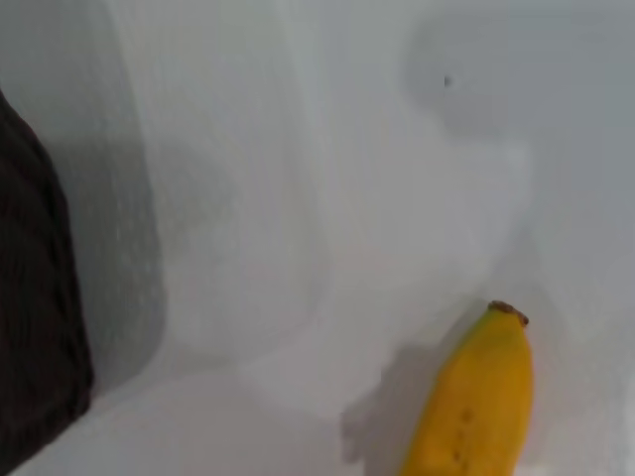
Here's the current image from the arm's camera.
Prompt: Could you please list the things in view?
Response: A banana, a dark ribbed object, and a white surface

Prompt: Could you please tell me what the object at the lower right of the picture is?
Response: A banana

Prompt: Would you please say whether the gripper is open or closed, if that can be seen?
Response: It can't be clearly determined from this photo

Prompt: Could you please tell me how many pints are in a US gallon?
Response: 8 pints

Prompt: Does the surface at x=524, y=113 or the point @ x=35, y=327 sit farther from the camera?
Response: The surface at x=524, y=113.

